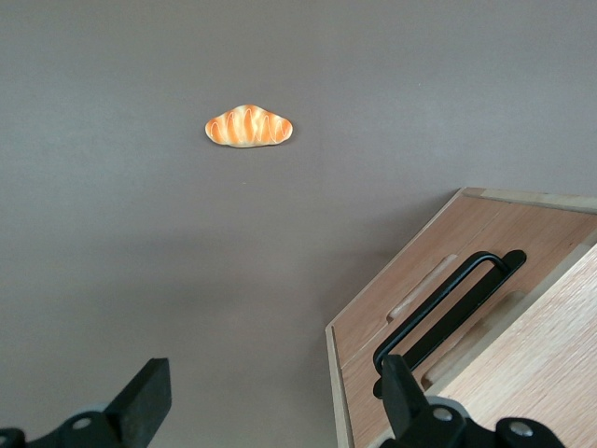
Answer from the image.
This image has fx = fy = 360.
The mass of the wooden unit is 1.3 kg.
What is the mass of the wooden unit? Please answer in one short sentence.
The mass of the wooden unit is 1.3 kg.
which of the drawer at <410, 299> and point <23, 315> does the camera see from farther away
point <23, 315>
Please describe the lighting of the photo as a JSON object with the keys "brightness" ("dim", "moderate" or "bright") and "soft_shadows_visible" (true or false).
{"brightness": "moderate", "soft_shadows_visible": true}
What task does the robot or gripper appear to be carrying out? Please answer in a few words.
Reaching for a black handle
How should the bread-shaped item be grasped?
It should be grasped gently around its middle, without squeezing it so hard that it is deformed.
